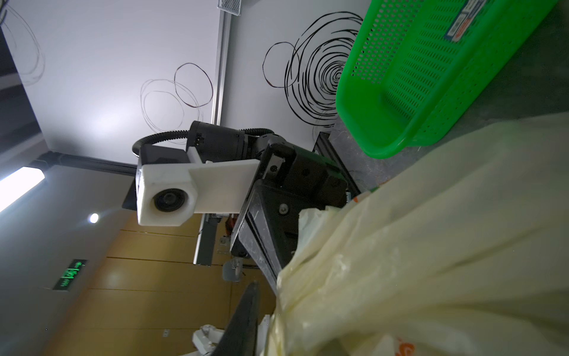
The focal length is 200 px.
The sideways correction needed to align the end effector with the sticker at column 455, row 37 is 27.1 centimeters right.
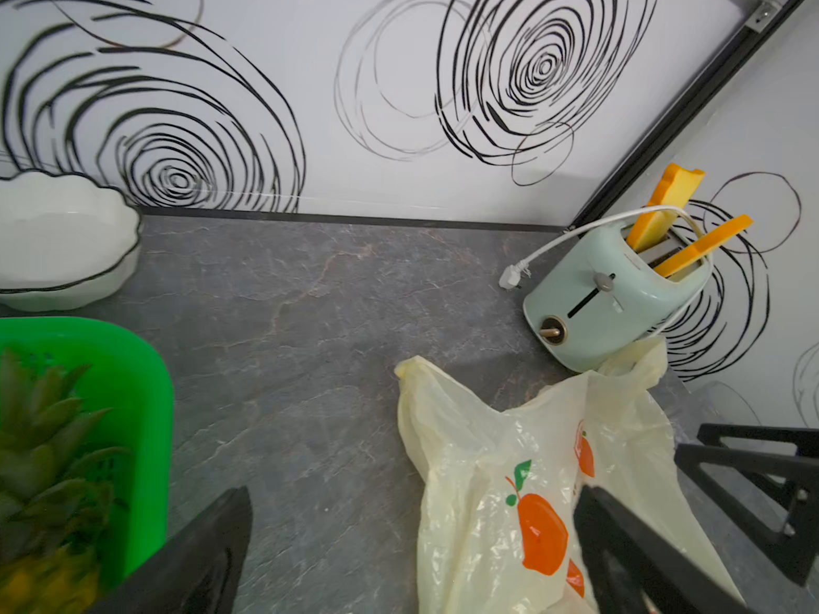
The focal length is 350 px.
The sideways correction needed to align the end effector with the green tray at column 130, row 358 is 19.1 centimeters left.
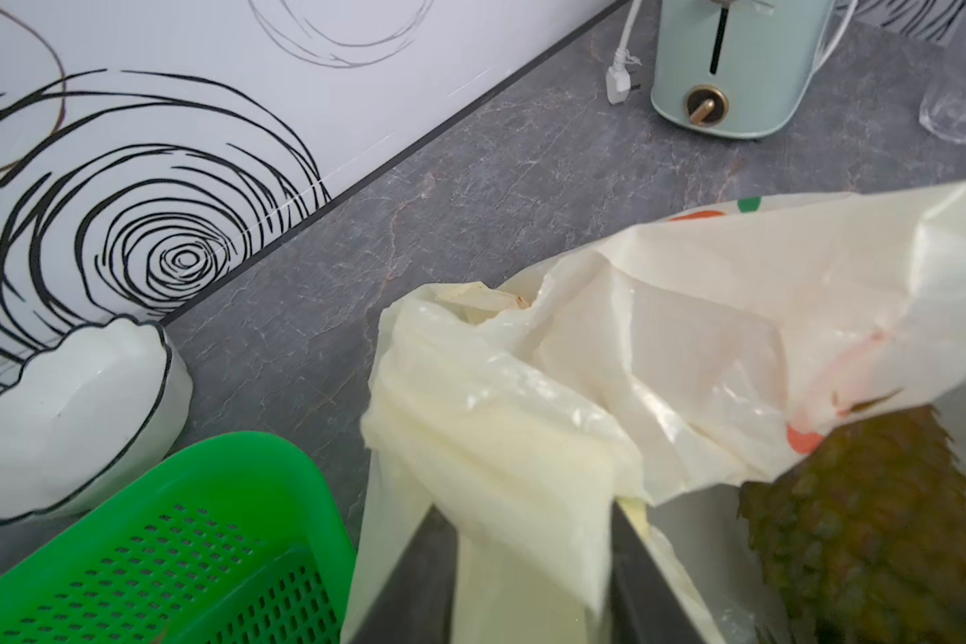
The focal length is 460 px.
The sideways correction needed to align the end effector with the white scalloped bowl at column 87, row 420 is 34.4 centimeters left.
